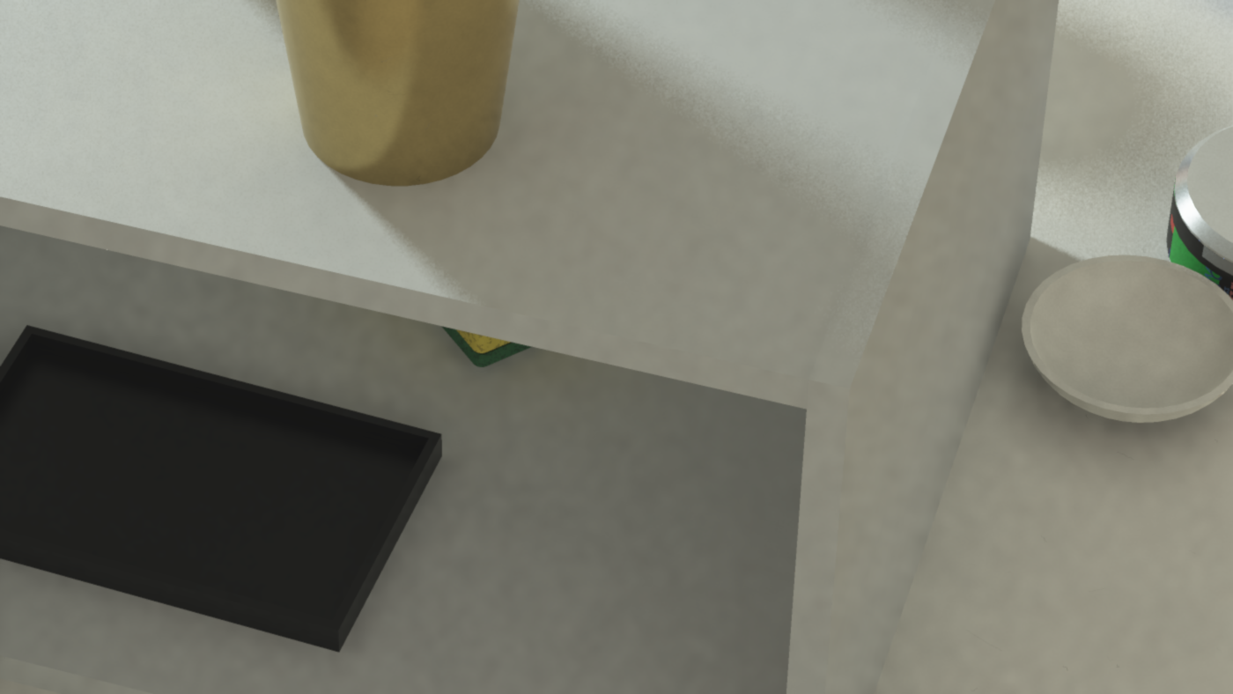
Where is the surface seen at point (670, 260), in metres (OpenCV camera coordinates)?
(0.016, -0.025, 1.195)

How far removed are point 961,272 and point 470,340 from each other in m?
0.194

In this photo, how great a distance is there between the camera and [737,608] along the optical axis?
1.381 meters

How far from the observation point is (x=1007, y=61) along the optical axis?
1345mm

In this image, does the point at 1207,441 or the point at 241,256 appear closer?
the point at 241,256

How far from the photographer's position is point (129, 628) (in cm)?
136.9

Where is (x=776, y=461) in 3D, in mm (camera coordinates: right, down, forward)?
(55, 39, 1429)

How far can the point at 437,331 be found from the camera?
1471 millimetres

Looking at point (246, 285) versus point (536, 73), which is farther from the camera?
point (246, 285)

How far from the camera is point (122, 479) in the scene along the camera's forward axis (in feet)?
4.636

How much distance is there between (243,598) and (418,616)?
5.8 centimetres

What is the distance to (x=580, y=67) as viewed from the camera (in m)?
1.255

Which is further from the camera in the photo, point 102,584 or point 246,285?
point 246,285

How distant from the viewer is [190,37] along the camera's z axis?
126.2cm

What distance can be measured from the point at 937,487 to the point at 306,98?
314 millimetres

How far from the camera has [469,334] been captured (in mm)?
1451

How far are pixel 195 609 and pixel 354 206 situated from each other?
21.7 centimetres
